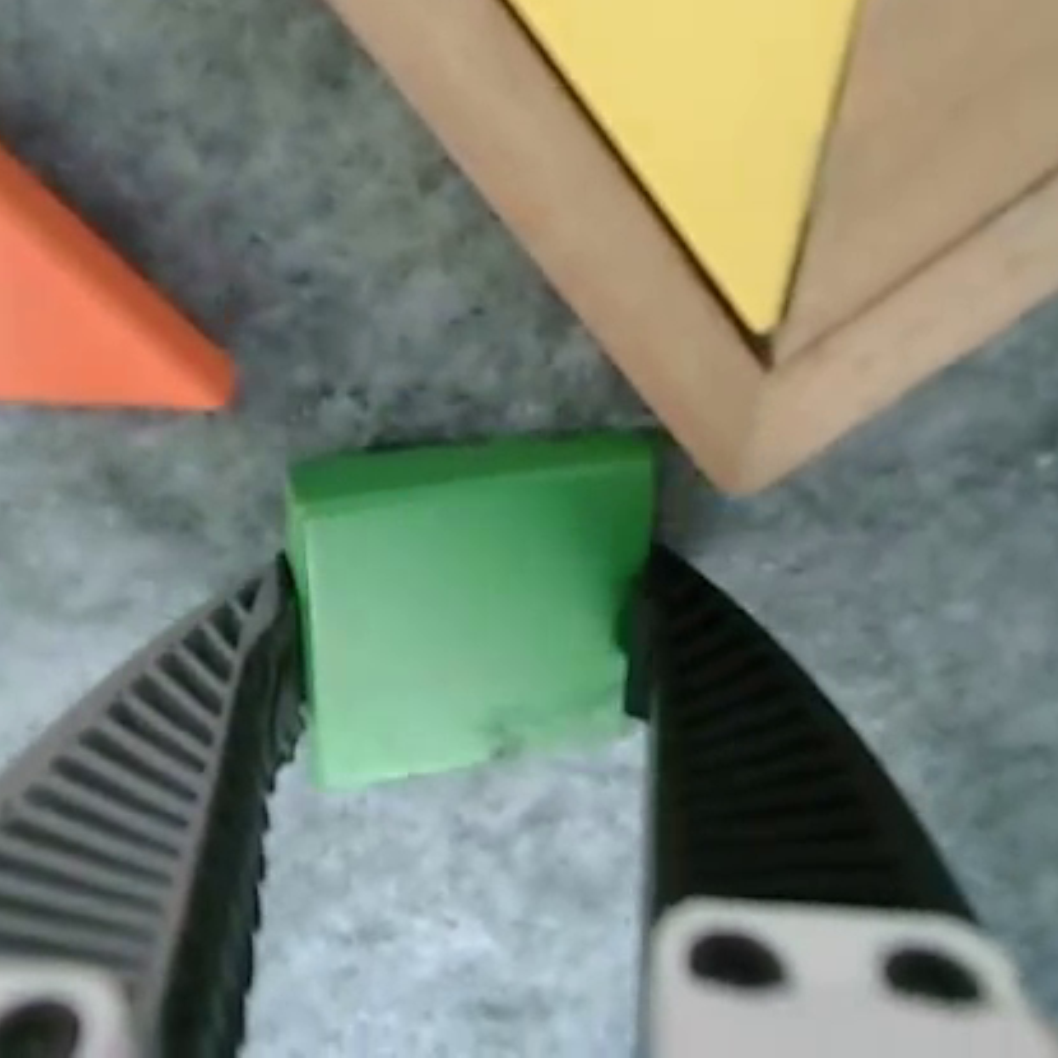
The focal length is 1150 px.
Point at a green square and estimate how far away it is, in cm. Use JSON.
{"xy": [462, 572], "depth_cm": 11.1}
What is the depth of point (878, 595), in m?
0.129
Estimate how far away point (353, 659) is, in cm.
11.3
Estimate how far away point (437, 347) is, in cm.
11.0
